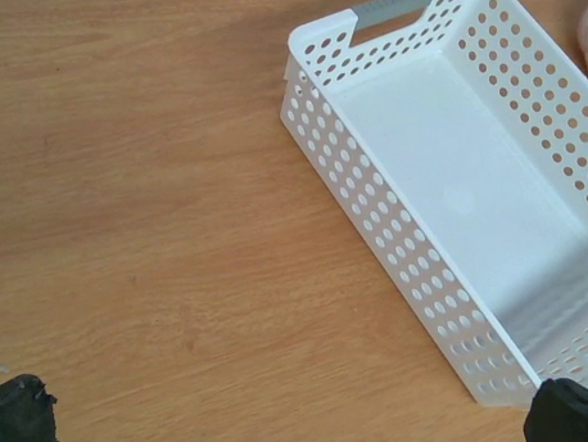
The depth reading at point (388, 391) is 34.3 centimetres.
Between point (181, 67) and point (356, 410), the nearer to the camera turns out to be point (356, 410).
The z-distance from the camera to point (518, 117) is 44.9 centimetres.
